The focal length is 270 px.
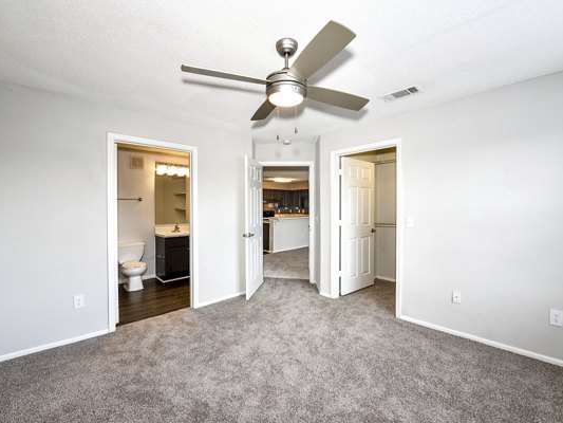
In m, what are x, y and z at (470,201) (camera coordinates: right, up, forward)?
(1.80, 0.10, 2.61)

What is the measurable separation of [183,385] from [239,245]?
82.8 inches

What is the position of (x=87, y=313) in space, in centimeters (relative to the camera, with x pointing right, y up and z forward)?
(-191, -100, 266)

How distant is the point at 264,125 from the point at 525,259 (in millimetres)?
2975

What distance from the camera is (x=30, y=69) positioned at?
2.07 meters

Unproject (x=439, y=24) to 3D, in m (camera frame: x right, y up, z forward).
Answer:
(0.93, 1.09, 1.60)

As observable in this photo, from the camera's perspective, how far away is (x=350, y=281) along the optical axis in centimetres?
395

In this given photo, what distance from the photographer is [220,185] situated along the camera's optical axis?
367 cm

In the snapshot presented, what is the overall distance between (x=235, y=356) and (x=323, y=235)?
2086mm

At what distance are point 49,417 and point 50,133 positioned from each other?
7.32 ft

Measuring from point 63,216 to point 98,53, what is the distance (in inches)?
59.8

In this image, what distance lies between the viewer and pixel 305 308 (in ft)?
11.2

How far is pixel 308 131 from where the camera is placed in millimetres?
3769

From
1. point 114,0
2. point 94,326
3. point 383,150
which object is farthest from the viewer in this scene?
point 383,150

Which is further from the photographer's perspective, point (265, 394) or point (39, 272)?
point (39, 272)

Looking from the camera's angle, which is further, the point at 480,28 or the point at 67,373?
the point at 67,373

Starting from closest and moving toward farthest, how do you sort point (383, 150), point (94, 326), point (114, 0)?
1. point (114, 0)
2. point (94, 326)
3. point (383, 150)

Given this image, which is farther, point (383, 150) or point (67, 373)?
point (383, 150)

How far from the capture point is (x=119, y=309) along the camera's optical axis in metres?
3.38

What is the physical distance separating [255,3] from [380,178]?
388 cm

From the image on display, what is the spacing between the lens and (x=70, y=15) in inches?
59.6

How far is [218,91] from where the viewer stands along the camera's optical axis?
2.48 meters

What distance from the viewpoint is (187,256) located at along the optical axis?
4.75 meters
